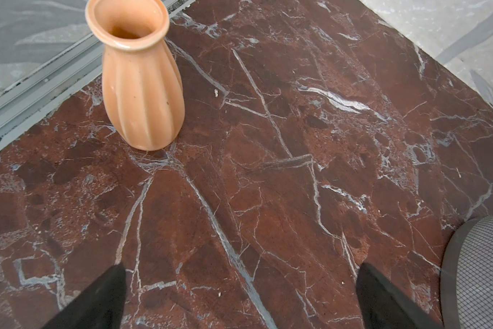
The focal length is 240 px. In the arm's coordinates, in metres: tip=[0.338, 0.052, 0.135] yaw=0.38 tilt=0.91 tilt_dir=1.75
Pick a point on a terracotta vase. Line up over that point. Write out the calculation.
Terracotta vase: pixel (126, 16)
Where the gripper would land: (200, 268)
Gap right in the image ≈ -0.061 m
Gap up in the image ≈ 0.121 m
Image right, in the arm's axes = (cos(yaw), sin(yaw)) = (cos(0.38), sin(0.38)) = (0.929, 0.371)
Image up, in the arm's axes = (-sin(yaw), cos(yaw)) = (-0.371, 0.929)
Move = gap right × image right + gap up × image up = -0.061 × (0.929, 0.371) + 0.121 × (-0.371, 0.929) = (-0.102, 0.090) m
Goal = tip + move = (0.338, 0.052) + (-0.102, 0.090) = (0.236, 0.142) m
Length of the move = √((-0.102)² + 0.090²) = 0.136 m
Already lined up (within 0.02 m)? 0.136 ≥ 0.02, so no
